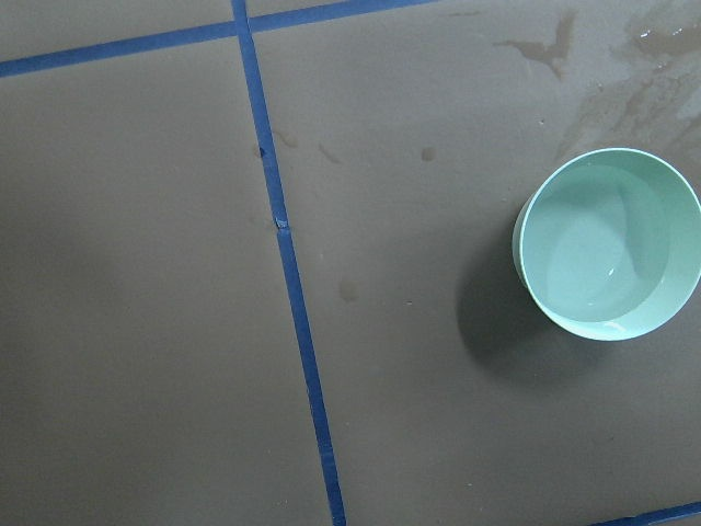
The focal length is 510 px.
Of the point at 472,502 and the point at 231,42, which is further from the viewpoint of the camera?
the point at 472,502

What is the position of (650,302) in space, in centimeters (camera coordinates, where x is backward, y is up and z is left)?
(-33.2, -2.4, -19.5)

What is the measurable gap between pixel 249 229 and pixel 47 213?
0.132m

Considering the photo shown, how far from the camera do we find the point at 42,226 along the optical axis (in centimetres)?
33.6

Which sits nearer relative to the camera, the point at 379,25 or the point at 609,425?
the point at 379,25

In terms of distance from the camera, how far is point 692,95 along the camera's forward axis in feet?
1.147

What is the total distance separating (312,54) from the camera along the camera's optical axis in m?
0.337

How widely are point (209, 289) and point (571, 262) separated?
0.246 m

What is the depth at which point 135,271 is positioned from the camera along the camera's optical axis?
341 mm

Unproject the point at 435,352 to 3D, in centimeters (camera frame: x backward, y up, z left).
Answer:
(-35.4, -6.0, -5.9)

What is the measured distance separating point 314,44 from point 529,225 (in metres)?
0.187

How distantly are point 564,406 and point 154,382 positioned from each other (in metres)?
0.285

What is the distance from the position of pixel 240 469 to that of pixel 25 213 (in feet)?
0.735

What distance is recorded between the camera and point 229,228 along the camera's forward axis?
1.122 feet

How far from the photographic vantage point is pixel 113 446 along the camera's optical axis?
347mm

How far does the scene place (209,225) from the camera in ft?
1.119

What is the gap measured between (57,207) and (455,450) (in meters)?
0.316

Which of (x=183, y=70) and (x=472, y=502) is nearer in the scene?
(x=183, y=70)

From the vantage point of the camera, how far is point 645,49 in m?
0.346

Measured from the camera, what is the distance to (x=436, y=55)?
34.0cm

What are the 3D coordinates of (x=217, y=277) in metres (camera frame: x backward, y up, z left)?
(-0.344, -0.008, 0.090)
